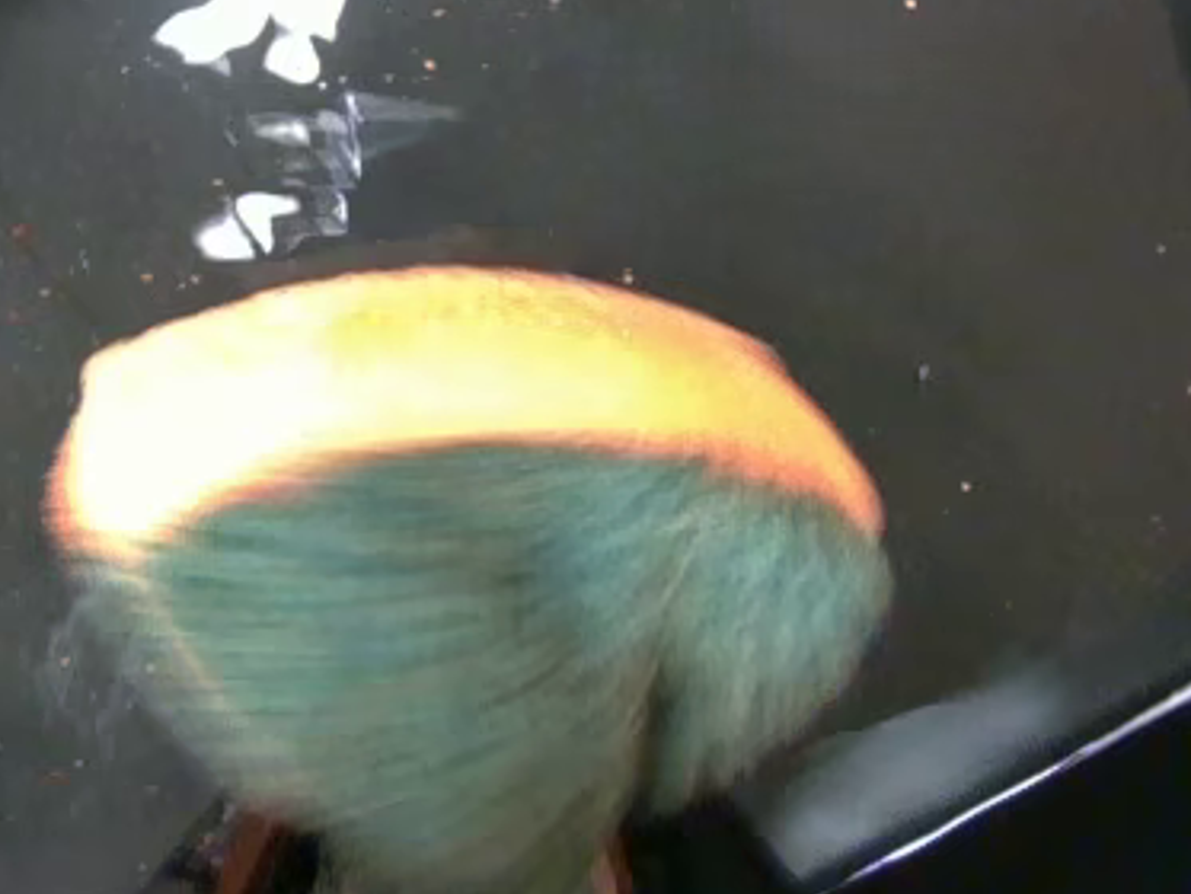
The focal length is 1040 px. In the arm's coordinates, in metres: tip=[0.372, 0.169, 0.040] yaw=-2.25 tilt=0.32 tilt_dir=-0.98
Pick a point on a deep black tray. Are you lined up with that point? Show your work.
Deep black tray: at (914, 87)
Going straight down, the gripper lands at: (439, 583)
Gap right in the picture: about 0.063 m
Gap up in the picture: about 0.068 m
Picture right, in the arm's axes = (cos(yaw), sin(yaw)) = (cos(-2.25), sin(-2.25)) = (-0.628, -0.778)
Picture up, in the arm's axes = (-sin(yaw), cos(yaw)) = (0.778, -0.628)
Move = gap right * picture right + gap up * picture up = 0.063 * (-0.628, -0.778) + 0.068 * (0.778, -0.628) = (0.013, -0.092) m
New position = tip + move = (0.372, 0.169) + (0.013, -0.092) = (0.385, 0.077) m
Distance to move = sqrt(0.013^2 + (-0.092)^2) = 0.093 m
Lined up (within 0.02 m)? 0.093 >= 0.02, so no
